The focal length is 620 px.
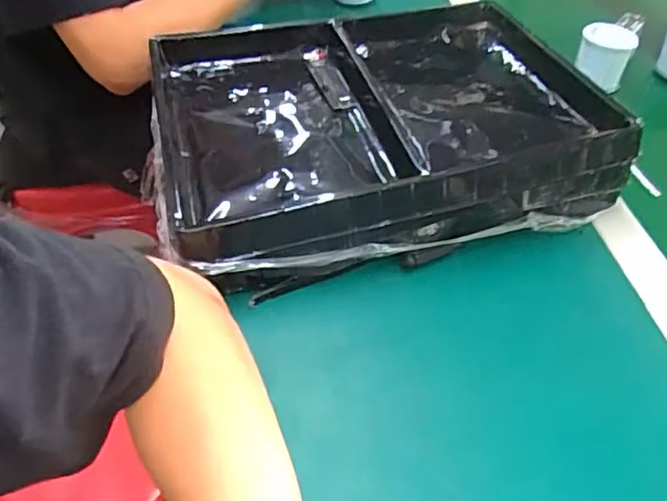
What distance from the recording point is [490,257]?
49.5 centimetres

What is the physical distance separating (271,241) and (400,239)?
10.0 centimetres

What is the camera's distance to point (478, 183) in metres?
0.462

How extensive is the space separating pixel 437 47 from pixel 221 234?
36.9 centimetres

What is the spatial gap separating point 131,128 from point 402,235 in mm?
478

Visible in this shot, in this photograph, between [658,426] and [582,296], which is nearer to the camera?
[658,426]

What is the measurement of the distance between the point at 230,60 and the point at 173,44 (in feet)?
0.186

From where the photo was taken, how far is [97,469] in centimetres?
65.4

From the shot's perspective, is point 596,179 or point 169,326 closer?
point 169,326

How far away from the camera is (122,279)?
1.093 feet

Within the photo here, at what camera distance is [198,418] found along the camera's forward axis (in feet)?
1.126

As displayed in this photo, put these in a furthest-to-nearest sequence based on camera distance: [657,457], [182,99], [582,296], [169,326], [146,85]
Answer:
[146,85] > [182,99] > [582,296] > [657,457] > [169,326]

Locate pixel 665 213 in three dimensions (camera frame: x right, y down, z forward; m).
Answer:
(0.955, -0.107, 1.737)

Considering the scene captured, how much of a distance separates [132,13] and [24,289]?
45.1cm

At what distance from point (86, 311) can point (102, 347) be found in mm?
20

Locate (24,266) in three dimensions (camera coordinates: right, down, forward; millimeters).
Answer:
(-136, 7, 281)

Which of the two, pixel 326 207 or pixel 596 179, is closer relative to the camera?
pixel 326 207

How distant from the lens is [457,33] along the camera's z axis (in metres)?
0.677

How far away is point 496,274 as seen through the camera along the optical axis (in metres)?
0.485

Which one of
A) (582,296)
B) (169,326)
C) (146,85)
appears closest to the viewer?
(169,326)

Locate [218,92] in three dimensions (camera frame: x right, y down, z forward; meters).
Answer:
(-0.110, -0.152, 0.596)

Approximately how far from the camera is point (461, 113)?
0.553 meters

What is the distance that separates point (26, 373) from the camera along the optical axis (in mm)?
285
